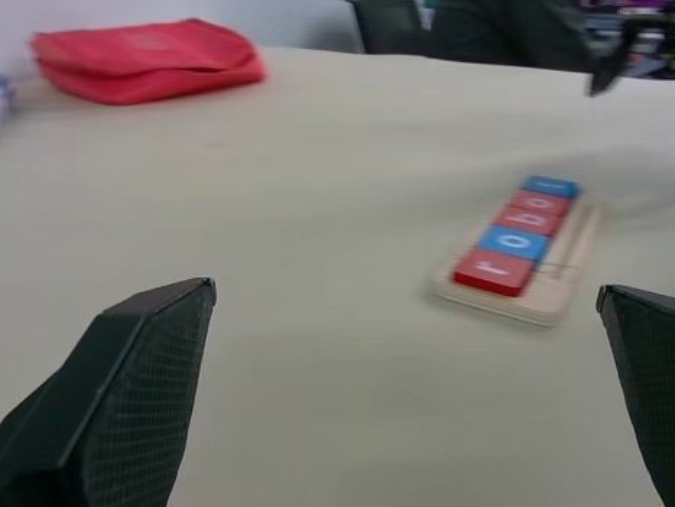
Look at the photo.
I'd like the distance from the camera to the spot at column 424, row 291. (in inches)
It's roughly 10 inches from the lens.
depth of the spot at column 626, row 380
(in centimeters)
Maybe 9 centimeters.
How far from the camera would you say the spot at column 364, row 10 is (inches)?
The spot at column 364, row 10 sits about 44 inches away.
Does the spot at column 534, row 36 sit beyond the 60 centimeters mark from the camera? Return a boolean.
True
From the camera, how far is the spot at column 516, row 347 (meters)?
It's roughly 0.22 meters from the lens.
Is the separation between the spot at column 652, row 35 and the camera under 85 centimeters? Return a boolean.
True
